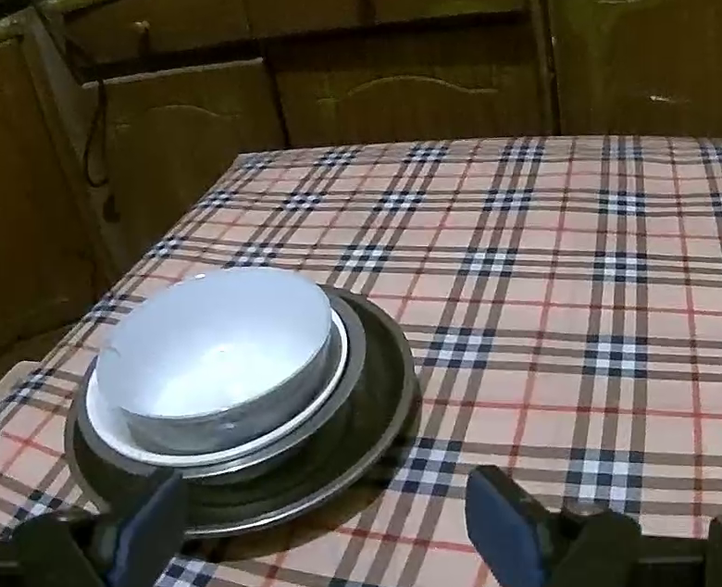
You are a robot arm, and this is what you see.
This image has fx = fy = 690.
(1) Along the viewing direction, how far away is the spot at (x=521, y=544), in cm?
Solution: about 9.8cm
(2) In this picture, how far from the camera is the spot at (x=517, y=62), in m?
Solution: about 0.811m
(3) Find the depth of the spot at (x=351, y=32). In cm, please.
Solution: about 86.9cm
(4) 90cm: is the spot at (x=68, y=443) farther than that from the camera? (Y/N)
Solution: N
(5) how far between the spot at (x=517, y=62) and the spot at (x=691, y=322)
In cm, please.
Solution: about 49.9cm
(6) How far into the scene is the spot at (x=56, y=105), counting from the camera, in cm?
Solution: about 107.2cm
